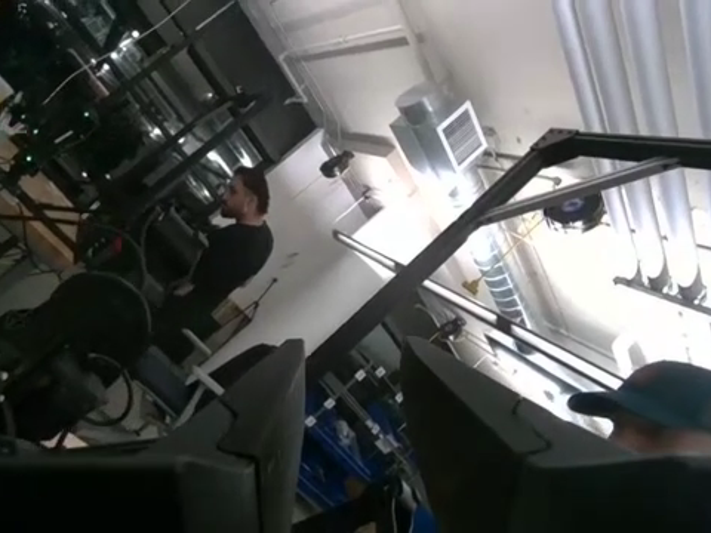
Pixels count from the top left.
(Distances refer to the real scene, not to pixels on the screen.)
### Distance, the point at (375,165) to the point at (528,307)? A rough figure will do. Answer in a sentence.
The vector from the point at (375,165) to the point at (528,307) has a length of 2.06 m.

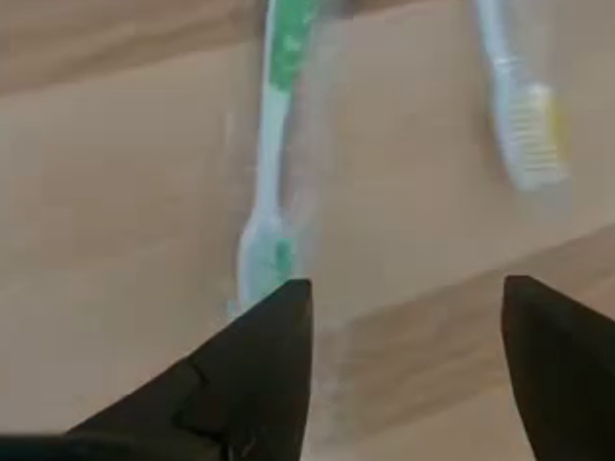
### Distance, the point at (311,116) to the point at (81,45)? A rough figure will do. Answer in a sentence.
The vector from the point at (311,116) to the point at (81,45) has a length of 0.06 m.

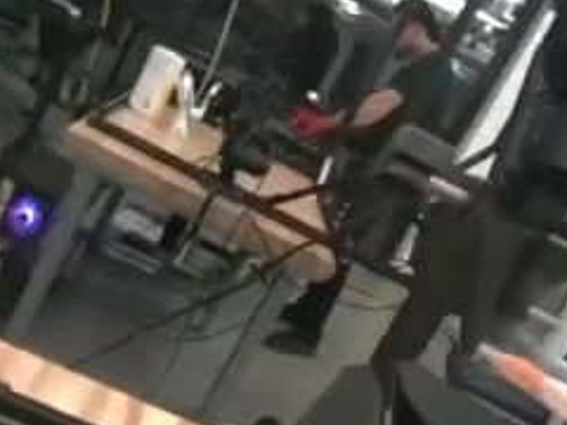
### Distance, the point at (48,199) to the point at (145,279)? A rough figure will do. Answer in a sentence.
The vector from the point at (48,199) to the point at (145,279) has a length of 0.63 m.

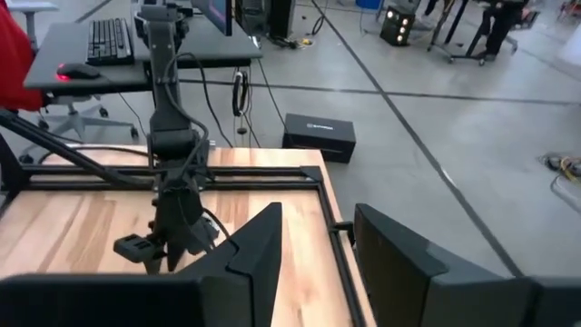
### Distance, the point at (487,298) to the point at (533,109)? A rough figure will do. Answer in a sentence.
The vector from the point at (487,298) to the point at (533,109) has a length of 4.79 m.

